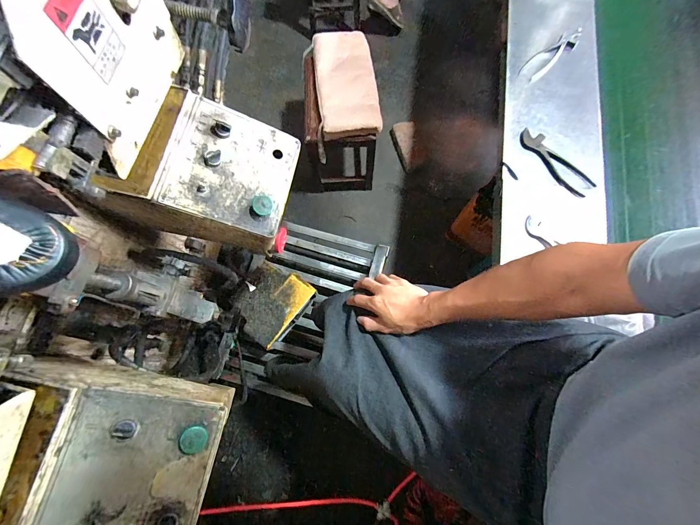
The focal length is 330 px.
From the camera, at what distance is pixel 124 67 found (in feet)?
1.256

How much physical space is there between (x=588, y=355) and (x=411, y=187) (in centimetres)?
118.7

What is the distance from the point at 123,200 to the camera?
0.603 metres

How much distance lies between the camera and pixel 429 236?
153.9 cm

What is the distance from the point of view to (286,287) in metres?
1.001

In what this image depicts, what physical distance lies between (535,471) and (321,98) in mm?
1142

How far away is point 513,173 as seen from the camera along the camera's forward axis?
0.755 metres

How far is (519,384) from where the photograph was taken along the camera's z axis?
513mm

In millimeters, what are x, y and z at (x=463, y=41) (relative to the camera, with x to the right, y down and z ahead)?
(592, -1151, 1705)

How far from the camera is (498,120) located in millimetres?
1678

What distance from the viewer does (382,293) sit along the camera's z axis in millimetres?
588

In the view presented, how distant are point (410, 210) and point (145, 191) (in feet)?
3.890

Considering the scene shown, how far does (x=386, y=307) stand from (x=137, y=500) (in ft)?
1.618

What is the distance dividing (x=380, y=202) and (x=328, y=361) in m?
1.060

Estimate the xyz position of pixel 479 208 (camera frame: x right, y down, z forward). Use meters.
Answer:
(0.458, -0.190, 1.162)

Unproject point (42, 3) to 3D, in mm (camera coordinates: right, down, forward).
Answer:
(-264, -222, 281)

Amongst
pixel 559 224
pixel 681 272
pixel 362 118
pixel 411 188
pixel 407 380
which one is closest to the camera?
pixel 681 272

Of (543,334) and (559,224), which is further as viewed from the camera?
(559,224)

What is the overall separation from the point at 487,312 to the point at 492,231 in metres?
0.834

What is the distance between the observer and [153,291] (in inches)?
21.10

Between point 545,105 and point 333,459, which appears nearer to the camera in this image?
point 545,105

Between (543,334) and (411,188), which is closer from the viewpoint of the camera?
(543,334)

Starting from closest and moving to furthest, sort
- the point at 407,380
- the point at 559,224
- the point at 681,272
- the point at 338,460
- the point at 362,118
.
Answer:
the point at 681,272 < the point at 407,380 < the point at 559,224 < the point at 362,118 < the point at 338,460
